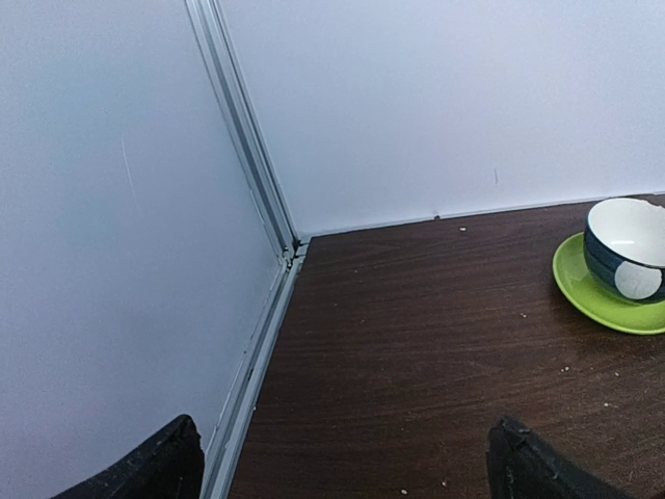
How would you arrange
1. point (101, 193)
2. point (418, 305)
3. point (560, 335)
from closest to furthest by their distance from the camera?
point (101, 193) < point (560, 335) < point (418, 305)

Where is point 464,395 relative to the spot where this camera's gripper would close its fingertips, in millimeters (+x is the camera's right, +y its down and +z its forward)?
(90, 47, 141)

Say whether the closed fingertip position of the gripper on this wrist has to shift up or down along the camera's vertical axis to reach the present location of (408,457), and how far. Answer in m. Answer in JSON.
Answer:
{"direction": "down", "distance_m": 0.080}

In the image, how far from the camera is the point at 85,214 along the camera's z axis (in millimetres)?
186

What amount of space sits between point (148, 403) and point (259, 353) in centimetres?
13.5

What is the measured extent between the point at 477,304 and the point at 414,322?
0.06m

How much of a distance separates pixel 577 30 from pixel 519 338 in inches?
14.81

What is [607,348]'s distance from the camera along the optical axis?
0.22m

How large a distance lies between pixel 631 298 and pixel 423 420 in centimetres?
19.9

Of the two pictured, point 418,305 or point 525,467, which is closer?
point 525,467

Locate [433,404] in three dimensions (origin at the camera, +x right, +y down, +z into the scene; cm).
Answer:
(6.8, 10.6, 23.6)

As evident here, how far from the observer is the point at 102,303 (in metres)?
0.19

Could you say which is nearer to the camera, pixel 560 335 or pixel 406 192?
pixel 560 335

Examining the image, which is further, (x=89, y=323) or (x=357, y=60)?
(x=357, y=60)

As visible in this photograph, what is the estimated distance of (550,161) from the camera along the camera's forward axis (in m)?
0.40

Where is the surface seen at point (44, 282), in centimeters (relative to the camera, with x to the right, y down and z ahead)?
(-16.9, 1.3, 14.9)

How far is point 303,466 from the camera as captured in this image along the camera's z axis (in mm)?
218

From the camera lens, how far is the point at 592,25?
0.29 meters

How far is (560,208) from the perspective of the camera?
39.8 cm

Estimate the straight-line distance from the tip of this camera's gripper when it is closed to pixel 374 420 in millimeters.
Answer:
160

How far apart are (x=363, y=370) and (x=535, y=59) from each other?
0.40 m

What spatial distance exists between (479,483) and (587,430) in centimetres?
8.5

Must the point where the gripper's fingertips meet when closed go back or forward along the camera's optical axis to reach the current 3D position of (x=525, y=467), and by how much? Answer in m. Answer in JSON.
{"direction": "back", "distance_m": 0.025}

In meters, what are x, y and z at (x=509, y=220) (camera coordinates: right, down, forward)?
(0.211, -0.049, 0.403)

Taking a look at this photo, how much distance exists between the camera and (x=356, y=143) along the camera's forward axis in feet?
1.40

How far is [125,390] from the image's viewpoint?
0.630ft

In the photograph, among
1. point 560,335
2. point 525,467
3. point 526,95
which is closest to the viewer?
point 525,467
